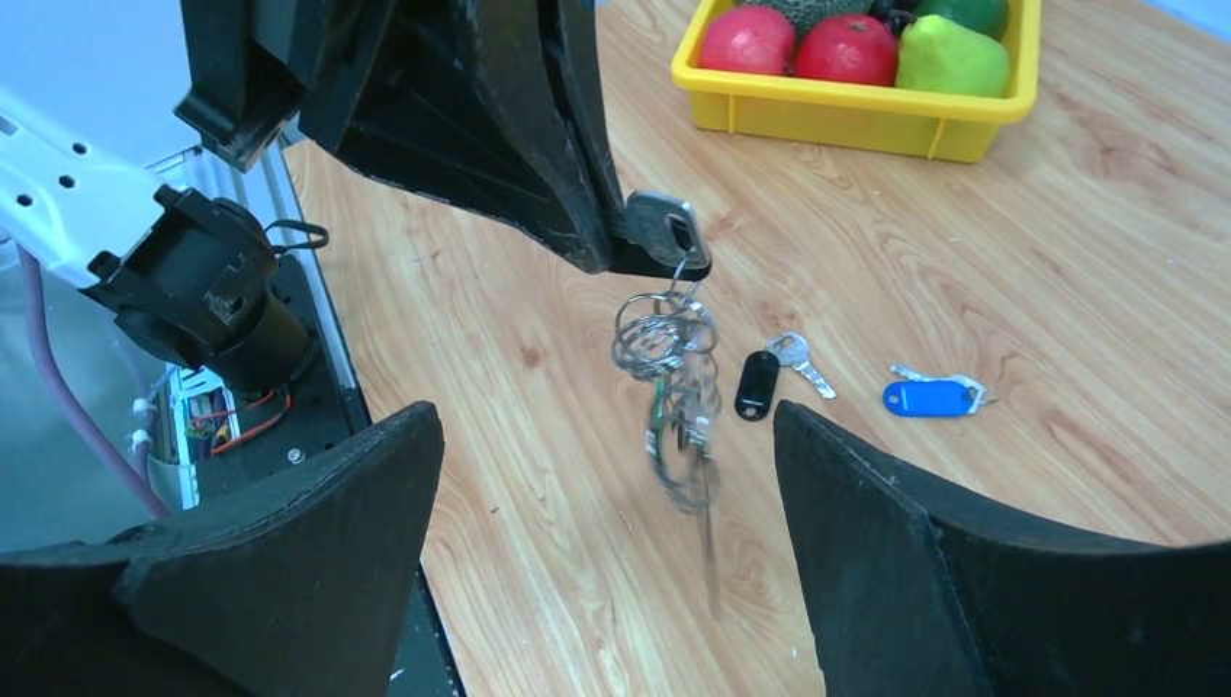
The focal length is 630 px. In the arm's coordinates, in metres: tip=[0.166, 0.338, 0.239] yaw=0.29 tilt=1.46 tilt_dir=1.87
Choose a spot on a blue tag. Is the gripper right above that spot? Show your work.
Blue tag: at (938, 398)
Spot straight below the gripper: (659, 603)
Offset right in the picture ≈ 0.170 m
Offset up in the picture ≈ 0.106 m
Picture right, in the arm's axes = (cos(yaw), sin(yaw)) = (cos(0.29), sin(0.29)) = (0.958, 0.286)
Picture up, in the arm's axes = (-sin(yaw), cos(yaw)) = (-0.286, 0.958)
Move = offset right * picture right + offset up * picture up = 0.170 * (0.958, 0.286) + 0.106 * (-0.286, 0.958) = (0.133, 0.150) m
Target = tip + move = (0.166, 0.338) + (0.133, 0.150) = (0.299, 0.488) m
Length of the move = sqrt(0.133^2 + 0.150^2) = 0.200 m
Lined up (within 0.02 m)? 0.200 >= 0.02, so no
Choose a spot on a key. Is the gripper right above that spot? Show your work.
Key: at (788, 347)
Spot straight below the gripper: (659, 603)
Offset right in the picture ≈ 0.091 m
Offset up in the picture ≈ 0.151 m
Picture right, in the arm's axes = (cos(yaw), sin(yaw)) = (cos(0.29), sin(0.29)) = (0.958, 0.286)
Picture up, in the arm's axes = (-sin(yaw), cos(yaw)) = (-0.286, 0.958)
Move = offset right * picture right + offset up * picture up = 0.091 * (0.958, 0.286) + 0.151 * (-0.286, 0.958) = (0.044, 0.171) m
Target = tip + move = (0.166, 0.338) + (0.044, 0.171) = (0.210, 0.509) m
Length of the move = sqrt(0.044^2 + 0.171^2) = 0.177 m
Lined up (within 0.02 m)? 0.177 >= 0.02, so no
